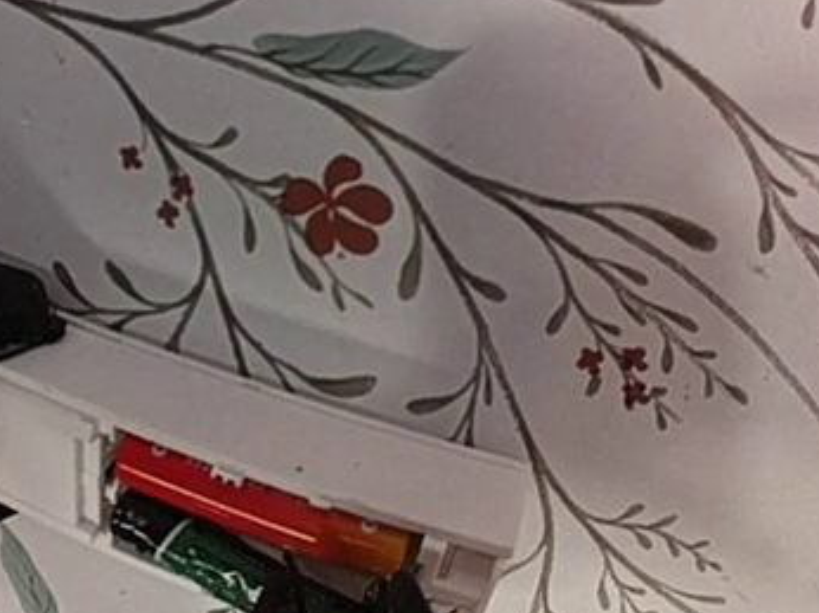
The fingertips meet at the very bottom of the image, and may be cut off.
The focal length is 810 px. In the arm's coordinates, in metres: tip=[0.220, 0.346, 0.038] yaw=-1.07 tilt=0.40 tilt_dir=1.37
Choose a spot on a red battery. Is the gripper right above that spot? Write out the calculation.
Red battery: pixel (268, 514)
Where the gripper would land: (354, 569)
Error right in the image ≈ -0.012 m
Error up in the image ≈ 0.008 m
Image right, in the arm's axes = (cos(yaw), sin(yaw)) = (cos(-1.07), sin(-1.07)) = (0.480, -0.877)
Image up, in the arm's axes = (-sin(yaw), cos(yaw)) = (0.877, 0.480)
Move = error right · image right + error up · image up = -0.012 · (0.480, -0.877) + 0.008 · (0.877, 0.480) = (0.001, 0.014) m
Target = tip + move = (0.220, 0.346) + (0.001, 0.014) = (0.221, 0.360) m
Length of the move = √(0.001² + 0.014²) = 0.014 m
Lined up (within 0.02 m)? 0.014 < 0.02, so yes
